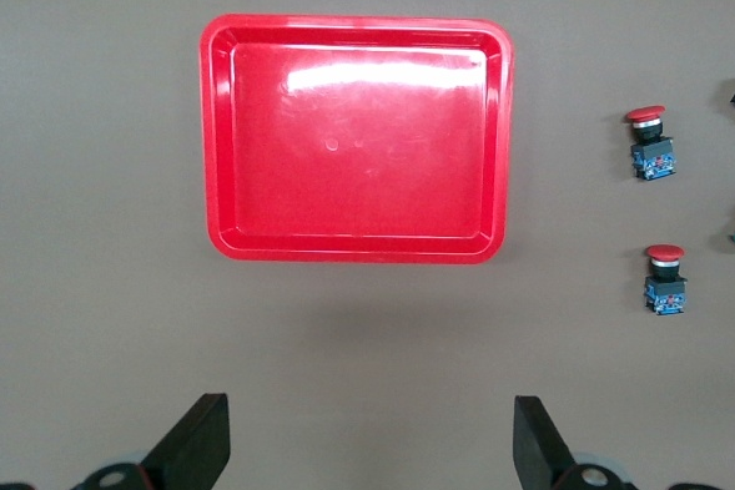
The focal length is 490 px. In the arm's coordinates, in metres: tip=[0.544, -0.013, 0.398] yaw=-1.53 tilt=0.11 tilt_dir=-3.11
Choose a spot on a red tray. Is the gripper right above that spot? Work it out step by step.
Red tray: at (356, 131)
Going straight down, the gripper lands at: (394, 208)
Offset right in the picture ~ -0.040 m
Offset up in the picture ~ 0.089 m
Picture right, in the arm's axes = (cos(yaw), sin(yaw)) = (cos(-1.53), sin(-1.53)) = (0.041, -0.999)
Picture up, in the arm's axes = (-sin(yaw), cos(yaw)) = (0.999, 0.041)
Move = offset right * picture right + offset up * picture up = -0.040 * (0.041, -0.999) + 0.089 * (0.999, 0.041) = (0.087, 0.044) m
Goal = tip + move = (0.544, -0.013) + (0.087, 0.044) = (0.631, 0.031) m
Distance to move = sqrt(0.087**2 + 0.044**2) = 0.097 m
Lined up (within 0.02 m)? 0.097 >= 0.02, so no
